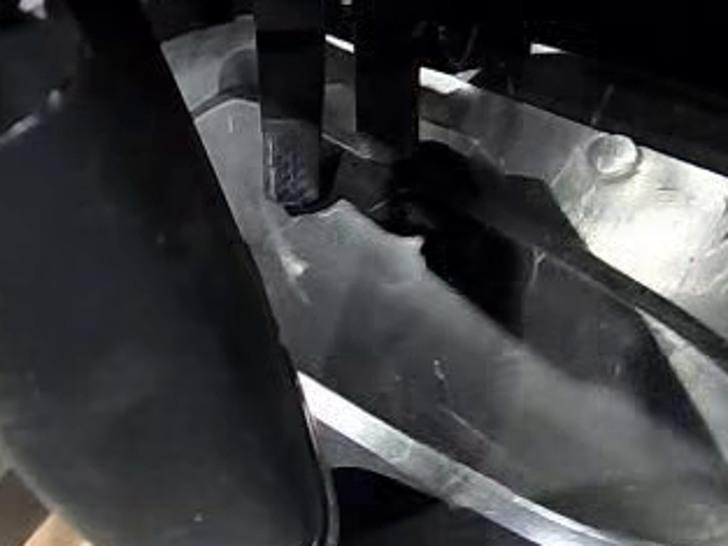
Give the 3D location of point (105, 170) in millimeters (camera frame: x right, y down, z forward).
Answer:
(-22, -9, 57)

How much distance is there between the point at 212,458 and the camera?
7.8cm

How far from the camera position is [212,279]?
0.070m

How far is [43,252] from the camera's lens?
0.057 m

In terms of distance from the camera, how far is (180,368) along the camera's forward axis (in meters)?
0.070

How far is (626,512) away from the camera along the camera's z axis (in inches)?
5.34

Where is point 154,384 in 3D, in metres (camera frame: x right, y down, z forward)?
(-0.021, 0.011, 0.069)

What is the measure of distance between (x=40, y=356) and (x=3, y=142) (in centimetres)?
2.2

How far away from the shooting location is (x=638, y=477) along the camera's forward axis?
0.136 meters

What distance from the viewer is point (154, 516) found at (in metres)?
0.080

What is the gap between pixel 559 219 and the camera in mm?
149

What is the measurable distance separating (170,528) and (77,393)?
0.080 ft

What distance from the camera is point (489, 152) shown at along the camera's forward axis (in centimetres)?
15.6

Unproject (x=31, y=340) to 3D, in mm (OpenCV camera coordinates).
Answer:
(-31, 6, 62)

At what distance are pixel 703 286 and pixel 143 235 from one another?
0.358 ft
